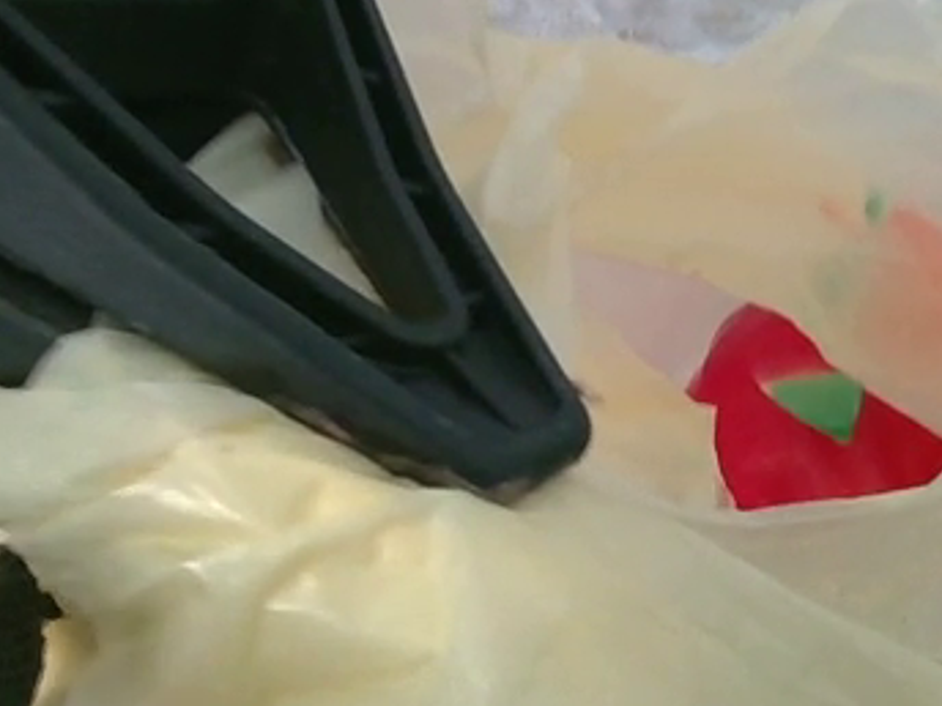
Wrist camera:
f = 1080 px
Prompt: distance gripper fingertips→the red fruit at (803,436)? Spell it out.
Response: eight inches

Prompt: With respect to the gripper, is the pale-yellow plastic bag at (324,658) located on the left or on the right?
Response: left

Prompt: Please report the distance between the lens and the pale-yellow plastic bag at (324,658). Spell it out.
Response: three inches

